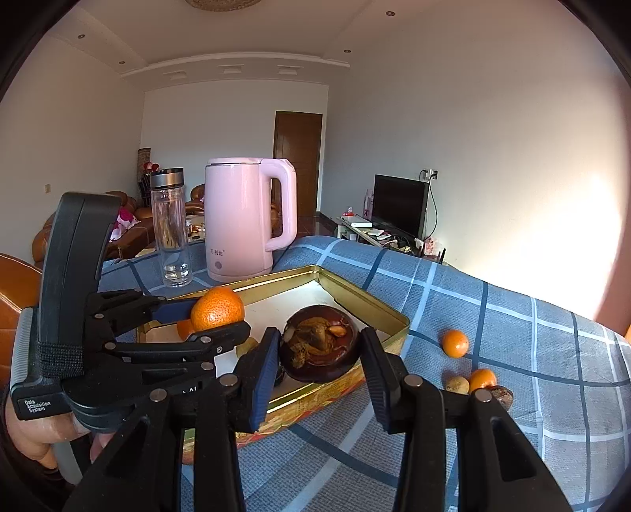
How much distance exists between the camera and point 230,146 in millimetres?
3670

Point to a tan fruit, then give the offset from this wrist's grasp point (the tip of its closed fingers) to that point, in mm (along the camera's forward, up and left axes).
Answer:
[458,384], offset (76, -84, -147)

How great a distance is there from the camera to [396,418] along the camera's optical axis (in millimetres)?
63

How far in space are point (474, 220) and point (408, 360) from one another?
1457 millimetres

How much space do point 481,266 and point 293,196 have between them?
1412 mm

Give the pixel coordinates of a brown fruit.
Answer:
(502,396)

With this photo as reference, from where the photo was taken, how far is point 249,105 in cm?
345.3

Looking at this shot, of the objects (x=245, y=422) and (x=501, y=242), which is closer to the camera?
(x=245, y=422)

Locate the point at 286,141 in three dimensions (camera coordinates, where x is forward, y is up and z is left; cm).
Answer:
(390.3, 234.2, 58.4)

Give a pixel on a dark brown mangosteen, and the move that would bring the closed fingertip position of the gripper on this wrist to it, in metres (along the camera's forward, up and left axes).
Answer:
(320, 349), offset (-0.026, 0.002, 0.000)

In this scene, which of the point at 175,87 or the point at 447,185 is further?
the point at 175,87

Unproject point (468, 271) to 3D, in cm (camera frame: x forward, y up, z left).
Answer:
(141.4, -0.4, -101.1)

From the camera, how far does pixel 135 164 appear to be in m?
3.088

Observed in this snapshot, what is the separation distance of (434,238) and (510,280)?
0.732m

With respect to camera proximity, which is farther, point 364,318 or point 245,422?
point 364,318

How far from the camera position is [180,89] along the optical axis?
2929 mm

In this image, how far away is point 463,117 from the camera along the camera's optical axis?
1.206m

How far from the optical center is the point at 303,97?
3.621m

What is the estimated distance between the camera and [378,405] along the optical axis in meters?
0.076

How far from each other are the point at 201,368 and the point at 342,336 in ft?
0.245
